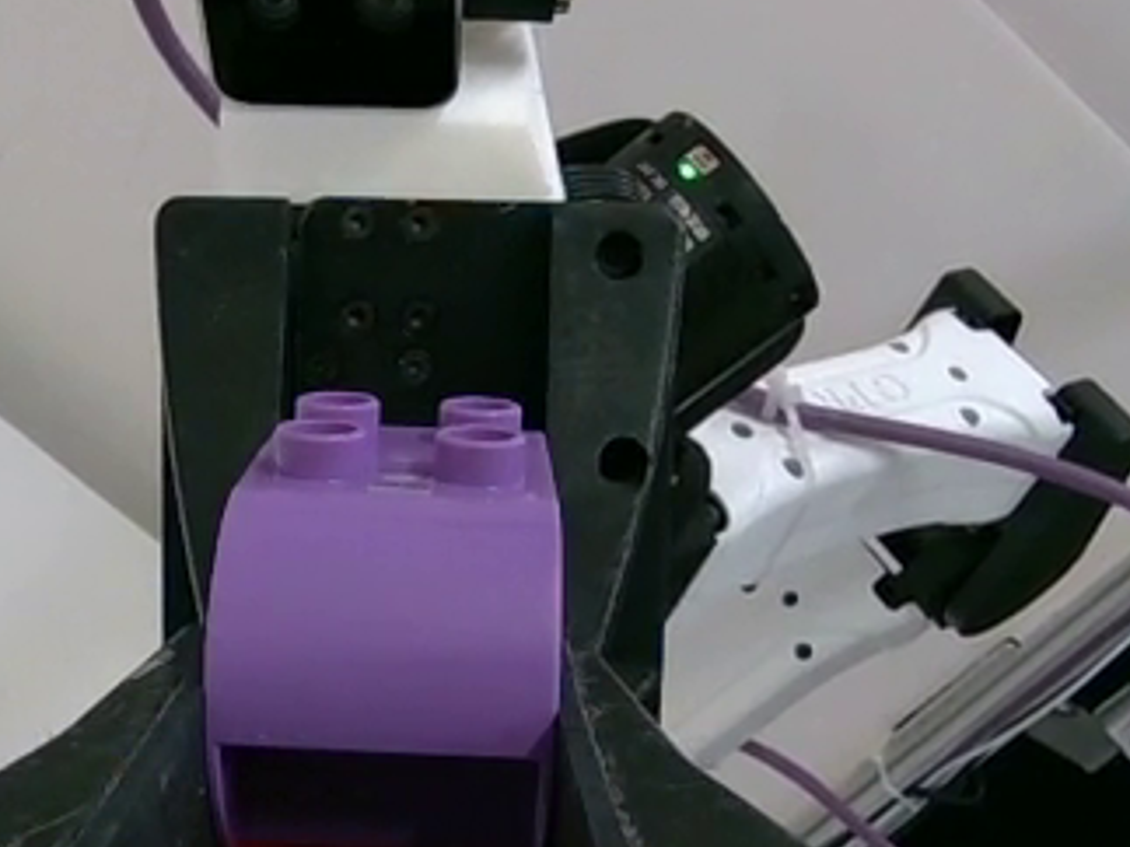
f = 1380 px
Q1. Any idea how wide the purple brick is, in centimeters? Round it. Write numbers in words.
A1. Three centimetres

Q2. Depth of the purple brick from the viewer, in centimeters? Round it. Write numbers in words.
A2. Thirteen centimetres

